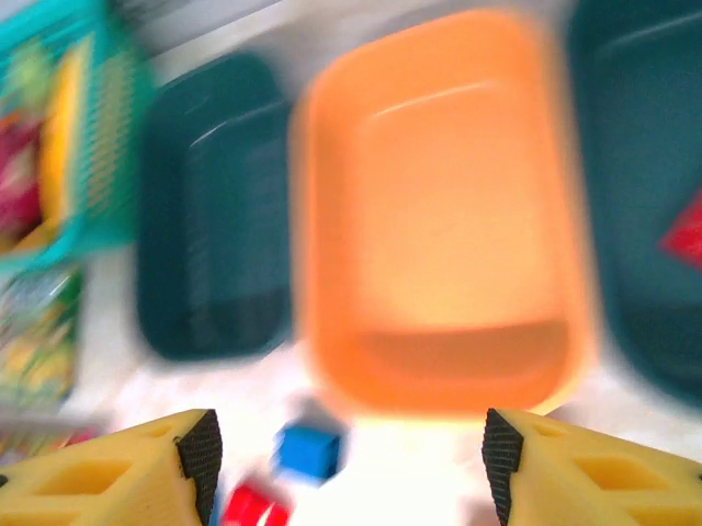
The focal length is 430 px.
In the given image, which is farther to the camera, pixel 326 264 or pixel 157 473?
pixel 326 264

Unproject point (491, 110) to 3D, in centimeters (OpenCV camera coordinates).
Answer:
(10.1, -11.3, 30.7)

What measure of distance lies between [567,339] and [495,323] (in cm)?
4.4

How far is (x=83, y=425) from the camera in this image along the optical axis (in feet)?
1.478

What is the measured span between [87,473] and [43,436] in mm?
487

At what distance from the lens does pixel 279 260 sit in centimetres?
36.9

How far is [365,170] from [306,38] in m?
0.154

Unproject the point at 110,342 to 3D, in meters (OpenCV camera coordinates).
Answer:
(-0.254, 0.079, 0.451)

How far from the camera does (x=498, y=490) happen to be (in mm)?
92

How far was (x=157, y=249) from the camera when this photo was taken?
395mm

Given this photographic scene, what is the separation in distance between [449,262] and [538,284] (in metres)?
0.060

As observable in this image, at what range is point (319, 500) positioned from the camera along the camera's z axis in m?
0.325

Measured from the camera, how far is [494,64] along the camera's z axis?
277 mm

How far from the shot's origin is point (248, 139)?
15.83 inches

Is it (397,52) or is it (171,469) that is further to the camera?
(397,52)

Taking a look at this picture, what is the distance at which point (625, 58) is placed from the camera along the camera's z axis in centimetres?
27.5

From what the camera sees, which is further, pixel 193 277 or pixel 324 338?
pixel 193 277
